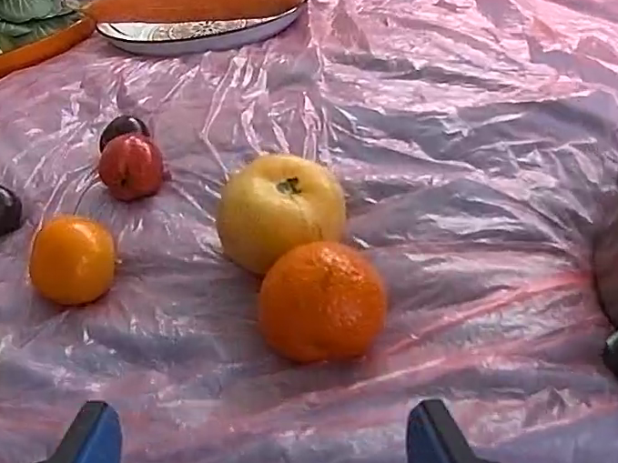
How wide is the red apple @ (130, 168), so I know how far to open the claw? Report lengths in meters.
The physical width of the red apple @ (130, 168) comes out to 0.033m.
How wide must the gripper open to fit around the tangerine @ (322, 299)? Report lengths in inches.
A grasp on the tangerine @ (322, 299) requires a jaw opening of about 1.7in.
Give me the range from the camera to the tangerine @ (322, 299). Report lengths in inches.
The estimated depth of the tangerine @ (322, 299) from the camera is 7.3in.
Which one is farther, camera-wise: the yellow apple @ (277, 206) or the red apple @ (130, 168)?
Between the yellow apple @ (277, 206) and the red apple @ (130, 168), the greater distance from the camera belongs to the red apple.
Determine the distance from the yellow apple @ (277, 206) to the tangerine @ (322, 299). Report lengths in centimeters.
The segment joining the yellow apple @ (277, 206) and the tangerine @ (322, 299) has a length of 4.7cm.
